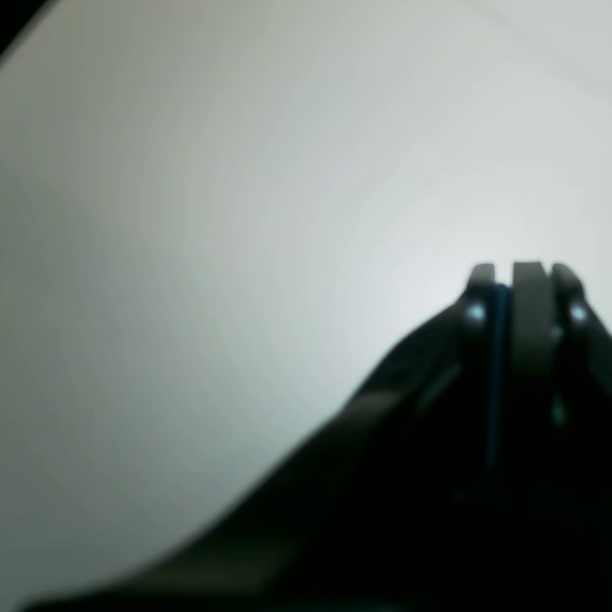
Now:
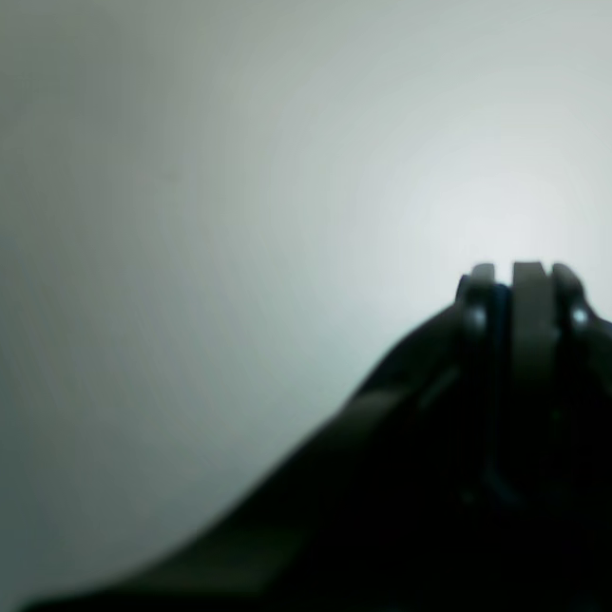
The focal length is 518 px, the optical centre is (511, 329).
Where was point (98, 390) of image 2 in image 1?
[53, 542]
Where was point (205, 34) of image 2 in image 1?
[152, 186]
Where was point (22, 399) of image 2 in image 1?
out of view
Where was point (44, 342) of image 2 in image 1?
[1, 500]
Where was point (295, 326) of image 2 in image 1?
[241, 458]
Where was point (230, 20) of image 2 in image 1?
[175, 171]
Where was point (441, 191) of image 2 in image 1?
[375, 311]
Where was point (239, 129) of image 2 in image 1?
[185, 273]
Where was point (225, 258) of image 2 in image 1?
[174, 399]
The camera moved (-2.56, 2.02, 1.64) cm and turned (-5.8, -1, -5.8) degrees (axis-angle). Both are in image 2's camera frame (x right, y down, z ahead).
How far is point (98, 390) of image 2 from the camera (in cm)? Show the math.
In image 1: (53, 542)
Lens distortion: too large to triangulate
Depth by eye: about 17.7 cm
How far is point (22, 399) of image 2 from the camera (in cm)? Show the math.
In image 1: out of view, so can't triangulate
Depth by eye: about 17.3 cm
